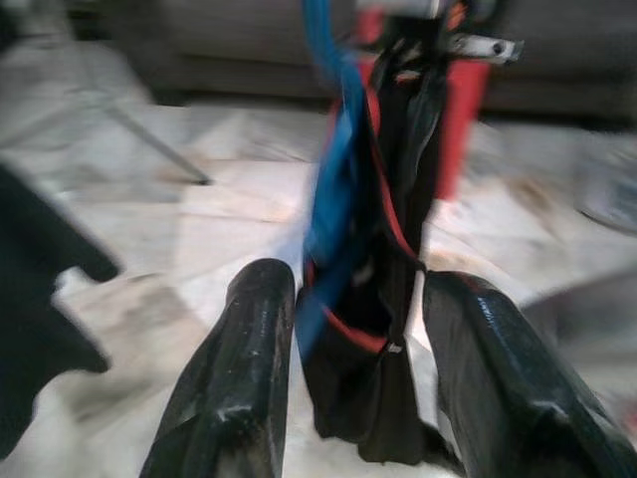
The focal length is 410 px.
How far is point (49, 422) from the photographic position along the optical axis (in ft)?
2.73

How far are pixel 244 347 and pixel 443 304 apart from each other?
0.155ft

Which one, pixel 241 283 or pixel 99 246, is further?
pixel 99 246

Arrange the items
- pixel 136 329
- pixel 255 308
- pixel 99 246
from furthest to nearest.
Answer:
pixel 136 329 → pixel 99 246 → pixel 255 308

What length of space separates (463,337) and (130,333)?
1.00 metres

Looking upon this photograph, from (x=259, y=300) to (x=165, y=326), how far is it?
0.95 meters

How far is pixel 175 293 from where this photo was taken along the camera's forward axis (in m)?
0.99

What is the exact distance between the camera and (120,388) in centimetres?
86.5

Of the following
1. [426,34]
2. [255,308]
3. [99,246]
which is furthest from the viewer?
[99,246]

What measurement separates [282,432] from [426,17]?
0.20 metres

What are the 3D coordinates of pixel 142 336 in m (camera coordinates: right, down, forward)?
(-0.417, 0.220, 0.927)

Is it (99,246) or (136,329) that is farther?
(136,329)

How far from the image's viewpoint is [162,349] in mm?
910

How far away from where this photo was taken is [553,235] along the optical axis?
114.4 cm

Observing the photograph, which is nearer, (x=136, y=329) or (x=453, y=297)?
(x=453, y=297)

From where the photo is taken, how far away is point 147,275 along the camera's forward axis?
102.1 centimetres

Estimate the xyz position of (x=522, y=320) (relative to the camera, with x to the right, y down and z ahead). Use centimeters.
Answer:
(3.6, 1.5, 7.4)

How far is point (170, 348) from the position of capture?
2.992ft

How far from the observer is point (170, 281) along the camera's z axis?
101.2 cm

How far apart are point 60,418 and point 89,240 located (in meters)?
0.50

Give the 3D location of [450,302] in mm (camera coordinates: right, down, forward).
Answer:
(27, 13, 85)

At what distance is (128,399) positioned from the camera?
2.799 ft

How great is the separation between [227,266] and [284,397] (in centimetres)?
100.4
